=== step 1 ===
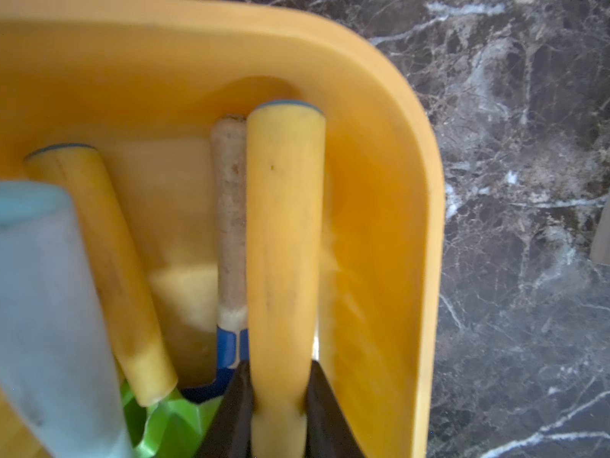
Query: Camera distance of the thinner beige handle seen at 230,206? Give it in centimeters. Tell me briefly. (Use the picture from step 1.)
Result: 10.3 centimeters from the camera.
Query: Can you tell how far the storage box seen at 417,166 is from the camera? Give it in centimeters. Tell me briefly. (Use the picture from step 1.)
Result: 7.7 centimeters.
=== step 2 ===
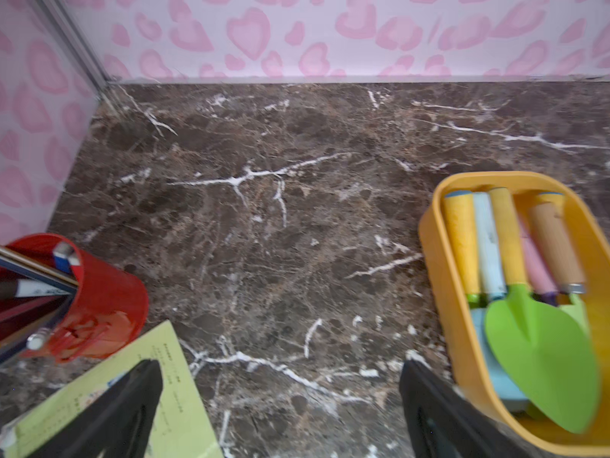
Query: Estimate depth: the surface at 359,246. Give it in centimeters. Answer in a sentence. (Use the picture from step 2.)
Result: It's about 34.2 centimeters away.
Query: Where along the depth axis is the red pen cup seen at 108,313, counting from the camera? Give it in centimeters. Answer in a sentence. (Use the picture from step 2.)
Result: That's 22.2 centimeters.
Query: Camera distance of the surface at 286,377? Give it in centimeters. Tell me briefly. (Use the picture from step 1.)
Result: About 7.1 centimeters.
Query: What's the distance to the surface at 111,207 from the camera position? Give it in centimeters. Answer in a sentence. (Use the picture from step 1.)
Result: It's roughly 9.5 centimeters from the lens.
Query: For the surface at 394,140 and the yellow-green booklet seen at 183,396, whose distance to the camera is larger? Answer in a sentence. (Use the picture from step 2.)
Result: I think the surface at 394,140.
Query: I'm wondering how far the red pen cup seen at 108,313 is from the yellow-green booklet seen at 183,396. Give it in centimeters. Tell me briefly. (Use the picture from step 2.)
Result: 11.2 centimeters
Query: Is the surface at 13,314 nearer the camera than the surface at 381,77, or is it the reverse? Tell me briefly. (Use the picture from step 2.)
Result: Closer: the surface at 13,314
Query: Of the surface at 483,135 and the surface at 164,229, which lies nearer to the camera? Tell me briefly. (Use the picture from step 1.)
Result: The surface at 164,229.
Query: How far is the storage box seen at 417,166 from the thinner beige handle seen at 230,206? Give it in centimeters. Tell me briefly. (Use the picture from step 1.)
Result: 6.8 centimeters or so.
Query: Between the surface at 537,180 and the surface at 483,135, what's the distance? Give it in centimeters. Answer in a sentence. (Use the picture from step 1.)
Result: My estimate is 5.1 centimeters.
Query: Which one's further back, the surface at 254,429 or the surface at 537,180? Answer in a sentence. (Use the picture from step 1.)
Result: The farther one is the surface at 537,180.
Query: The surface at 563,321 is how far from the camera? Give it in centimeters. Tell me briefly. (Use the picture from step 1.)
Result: Roughly 20.7 centimeters from the viewpoint.
